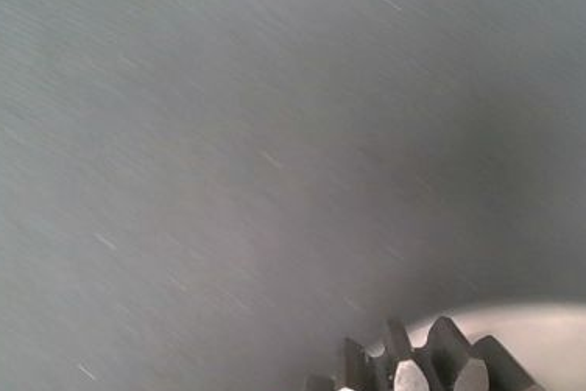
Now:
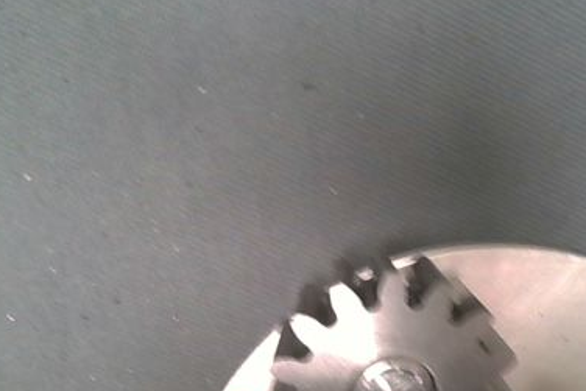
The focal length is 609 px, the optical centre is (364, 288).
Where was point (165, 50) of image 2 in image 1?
[235, 126]
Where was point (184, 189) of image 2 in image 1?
[251, 253]
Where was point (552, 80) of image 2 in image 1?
out of view
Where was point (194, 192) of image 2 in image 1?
[260, 256]
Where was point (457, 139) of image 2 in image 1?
[509, 203]
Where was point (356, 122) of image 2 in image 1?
[413, 189]
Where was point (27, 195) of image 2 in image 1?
[105, 261]
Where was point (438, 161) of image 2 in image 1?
[491, 224]
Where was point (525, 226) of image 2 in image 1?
[575, 284]
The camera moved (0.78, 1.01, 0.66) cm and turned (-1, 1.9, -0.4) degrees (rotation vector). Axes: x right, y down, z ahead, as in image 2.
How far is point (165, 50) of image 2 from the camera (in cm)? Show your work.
In image 1: (235, 126)
Lens distortion: small
Without the rotation = (235, 126) rotated by (1, -1.9, 0.4) degrees = (214, 112)
Shift in y = 112 − 50 = 62 px
Pixels from centre = 112 − 288 = -176 px
Depth = (focal length × move down − pixels from centre × move ahead) ÷ shift = (609 × 1.01 − (-176) × 0.66) ÷ 62 = (615.09 − (-116.16)) ÷ 62 = 731.25 ÷ 62 = 11.8 cm
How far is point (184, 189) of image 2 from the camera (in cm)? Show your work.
In image 1: (251, 253)
Lens distortion: small
Without the rotation = (251, 253) rotated by (1, -1.9, 0.4) degrees = (230, 241)
Shift in y = 241 − 189 = 52 px
Pixels from centre = 241 − 288 = -47 px
Depth = (focal length × move down − pixels from centre × move ahead) ÷ shift = (609 × 1.01 − (-47) × 0.66) ÷ 52 = (615.09 − (-31.02)) ÷ 52 = 646.11 ÷ 52 = 12.4 cm
